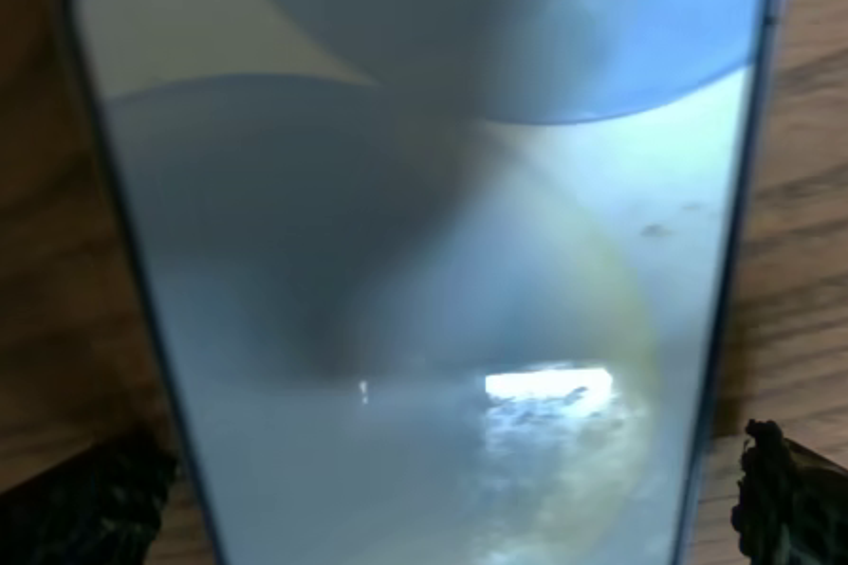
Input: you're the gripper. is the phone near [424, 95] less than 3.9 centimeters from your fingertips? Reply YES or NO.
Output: NO
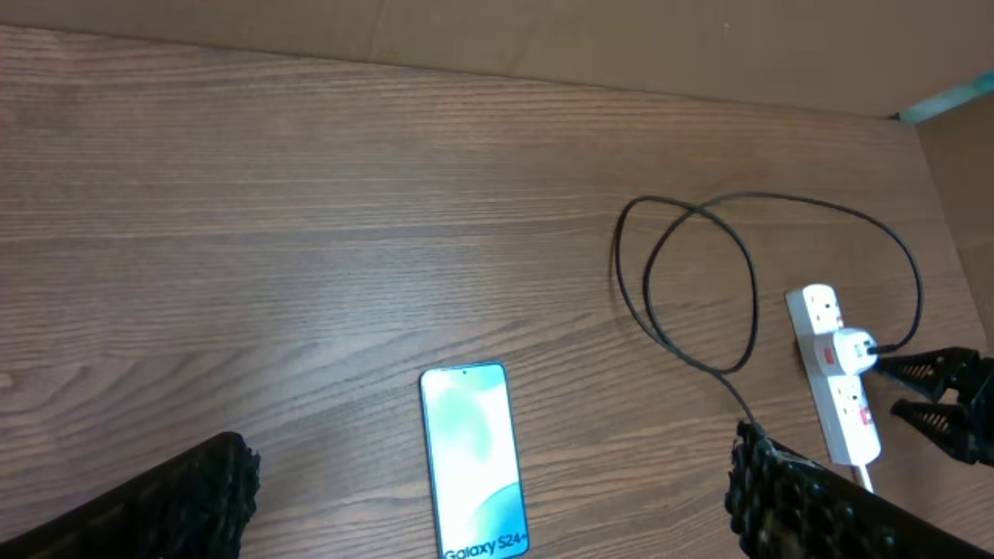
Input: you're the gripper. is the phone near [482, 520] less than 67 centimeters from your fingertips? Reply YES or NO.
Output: YES
